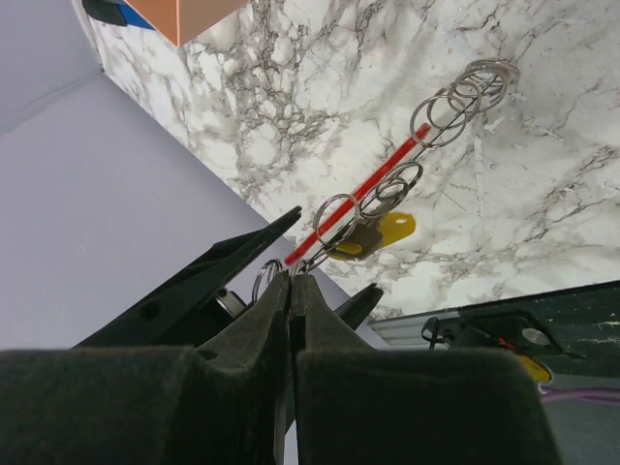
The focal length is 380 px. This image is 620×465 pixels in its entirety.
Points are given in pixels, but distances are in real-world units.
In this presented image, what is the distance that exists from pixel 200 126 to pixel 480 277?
47.5 cm

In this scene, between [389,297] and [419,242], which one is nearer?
[419,242]

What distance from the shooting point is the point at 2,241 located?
2.081 feet

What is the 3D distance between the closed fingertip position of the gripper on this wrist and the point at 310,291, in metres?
0.030

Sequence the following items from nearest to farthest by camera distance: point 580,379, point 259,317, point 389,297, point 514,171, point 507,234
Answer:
point 259,317 < point 514,171 < point 507,234 < point 580,379 < point 389,297

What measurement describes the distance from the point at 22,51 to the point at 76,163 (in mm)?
190

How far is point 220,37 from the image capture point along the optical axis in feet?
1.395

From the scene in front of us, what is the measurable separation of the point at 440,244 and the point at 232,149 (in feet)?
1.148

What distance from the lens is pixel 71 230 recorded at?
2.197ft

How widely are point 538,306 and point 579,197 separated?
17.0cm

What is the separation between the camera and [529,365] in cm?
49.4

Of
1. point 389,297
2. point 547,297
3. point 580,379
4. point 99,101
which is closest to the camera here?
point 547,297

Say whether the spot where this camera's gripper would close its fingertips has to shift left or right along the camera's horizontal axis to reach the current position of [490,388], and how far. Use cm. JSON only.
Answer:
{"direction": "right", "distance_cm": 2.2}

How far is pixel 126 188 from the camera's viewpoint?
2.348ft

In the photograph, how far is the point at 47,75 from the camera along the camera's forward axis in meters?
0.668

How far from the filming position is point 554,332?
0.425m

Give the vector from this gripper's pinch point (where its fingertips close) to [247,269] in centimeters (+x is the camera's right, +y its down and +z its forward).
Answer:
(-11.6, 5.0, 58.3)

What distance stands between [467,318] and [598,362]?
0.149m

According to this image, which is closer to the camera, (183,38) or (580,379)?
(183,38)

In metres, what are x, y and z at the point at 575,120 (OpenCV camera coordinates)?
(0.178, -0.077, 0.254)

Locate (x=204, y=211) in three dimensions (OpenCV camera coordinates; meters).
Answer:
(-0.209, -0.044, 0.747)

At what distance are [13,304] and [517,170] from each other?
0.742m

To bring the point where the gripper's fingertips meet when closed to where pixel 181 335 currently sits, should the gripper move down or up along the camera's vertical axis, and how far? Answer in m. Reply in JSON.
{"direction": "down", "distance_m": 0.030}

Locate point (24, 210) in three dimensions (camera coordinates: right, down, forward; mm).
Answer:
(-500, -41, 657)

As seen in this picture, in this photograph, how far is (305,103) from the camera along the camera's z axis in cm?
41.6

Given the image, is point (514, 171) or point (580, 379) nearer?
point (514, 171)

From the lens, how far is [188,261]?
28.06 inches
